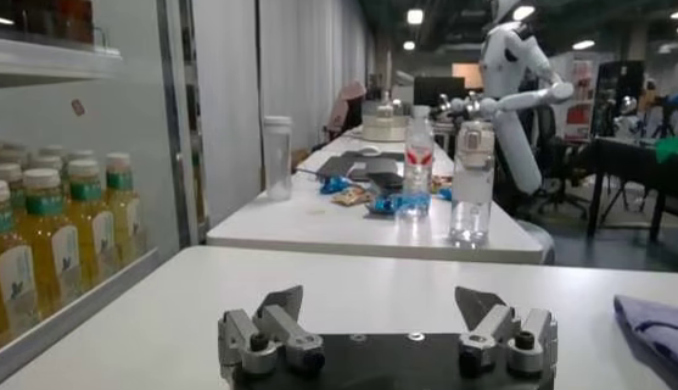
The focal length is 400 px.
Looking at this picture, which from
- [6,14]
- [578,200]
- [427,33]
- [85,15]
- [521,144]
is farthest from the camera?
[427,33]

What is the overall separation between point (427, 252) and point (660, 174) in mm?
2140

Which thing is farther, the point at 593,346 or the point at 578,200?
the point at 578,200

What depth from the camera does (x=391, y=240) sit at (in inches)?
27.36

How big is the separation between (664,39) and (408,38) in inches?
129.61

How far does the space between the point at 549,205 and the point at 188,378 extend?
146.11 inches

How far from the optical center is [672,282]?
1.740ft

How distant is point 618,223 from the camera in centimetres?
305.4

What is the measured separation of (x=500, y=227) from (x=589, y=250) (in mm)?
2326

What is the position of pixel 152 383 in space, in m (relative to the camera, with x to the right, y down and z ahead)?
(-0.166, 0.167, 0.360)

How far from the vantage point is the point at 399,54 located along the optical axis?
234.46 inches

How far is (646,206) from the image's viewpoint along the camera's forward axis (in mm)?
3389

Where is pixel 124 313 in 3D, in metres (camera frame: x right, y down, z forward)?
(-0.248, 0.138, 0.472)

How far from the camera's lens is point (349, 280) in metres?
0.55

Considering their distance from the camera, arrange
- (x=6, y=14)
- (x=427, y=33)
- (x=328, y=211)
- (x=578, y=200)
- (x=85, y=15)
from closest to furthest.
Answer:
(x=6, y=14)
(x=85, y=15)
(x=328, y=211)
(x=578, y=200)
(x=427, y=33)

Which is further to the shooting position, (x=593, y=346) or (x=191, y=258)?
(x=191, y=258)

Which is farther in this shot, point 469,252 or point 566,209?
point 566,209

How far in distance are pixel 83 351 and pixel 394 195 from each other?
2.228 ft

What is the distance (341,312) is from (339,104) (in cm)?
461.0

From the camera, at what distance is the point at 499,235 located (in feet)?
2.31

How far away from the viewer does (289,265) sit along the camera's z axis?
1.974 ft

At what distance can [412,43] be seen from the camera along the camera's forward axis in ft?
19.19

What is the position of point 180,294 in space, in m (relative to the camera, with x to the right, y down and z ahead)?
(-0.201, 0.126, 0.516)
